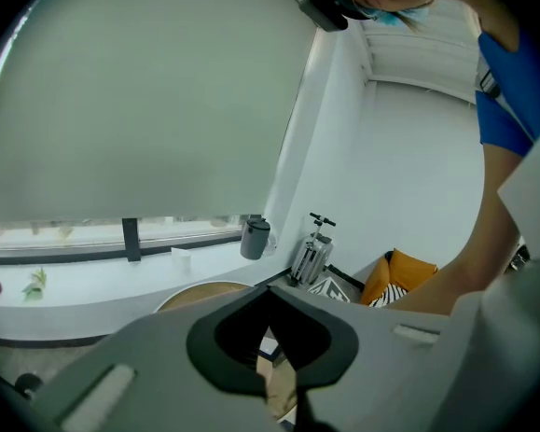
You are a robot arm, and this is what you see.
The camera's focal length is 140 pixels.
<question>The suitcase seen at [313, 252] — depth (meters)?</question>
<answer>1.295</answer>
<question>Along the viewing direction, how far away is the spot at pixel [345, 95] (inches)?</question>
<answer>41.3</answer>
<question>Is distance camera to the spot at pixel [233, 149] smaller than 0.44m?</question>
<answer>no</answer>
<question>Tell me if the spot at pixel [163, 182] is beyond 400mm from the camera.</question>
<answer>yes</answer>
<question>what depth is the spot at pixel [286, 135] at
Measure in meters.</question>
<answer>1.047</answer>
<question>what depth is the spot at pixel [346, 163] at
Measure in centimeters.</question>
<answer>163.8</answer>
